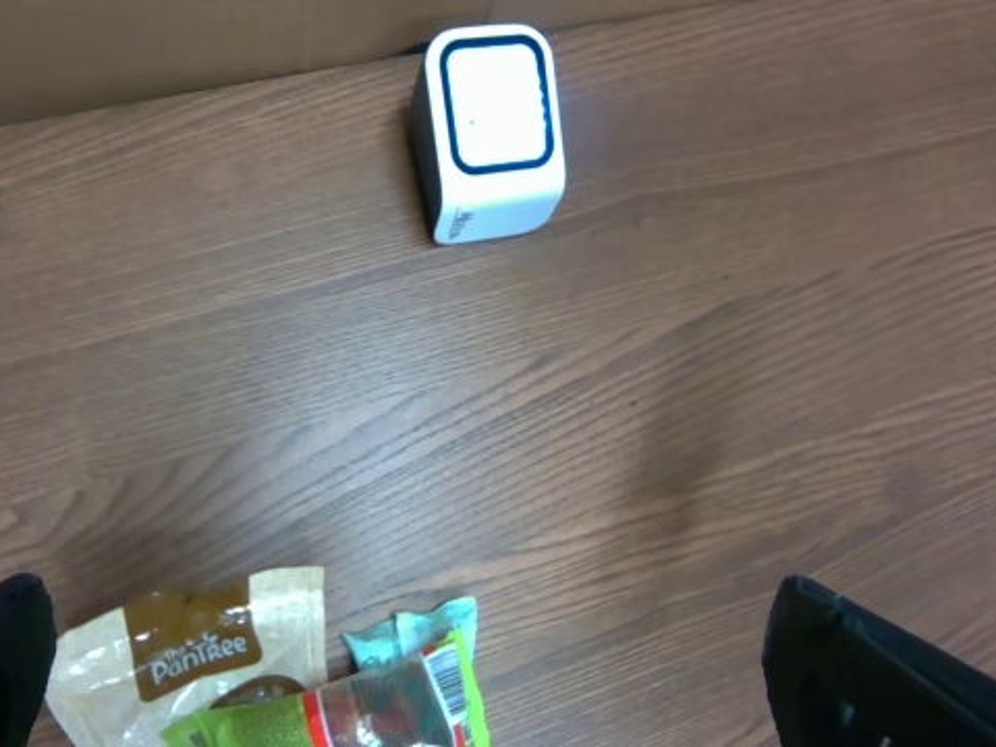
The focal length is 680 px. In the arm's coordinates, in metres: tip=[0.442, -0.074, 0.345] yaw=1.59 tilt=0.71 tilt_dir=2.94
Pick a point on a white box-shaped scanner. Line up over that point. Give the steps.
White box-shaped scanner: at (486, 133)
Going straight down, the gripper lands at: (294, 552)
Gap right in the image ≈ 0.109 m
Gap up in the image ≈ 0.268 m
Image right, in the arm's axes = (cos(yaw), sin(yaw)) = (cos(1.59), sin(1.59)) = (-0.019, 1.000)
Image up, in the arm's axes = (-sin(yaw), cos(yaw)) = (-1.000, -0.019)
Move = gap right × image right + gap up × image up = 0.109 × (-0.019, 1.000) + 0.268 × (-1.000, -0.019) = (-0.270, 0.104) m
Goal = tip + move = (0.442, -0.074) + (-0.270, 0.104) = (0.172, 0.030) m
Length of the move = √((-0.270)² + 0.104²) = 0.289 m
Lined up before moving (within 0.02 m)? 0.289 ≥ 0.02, so no
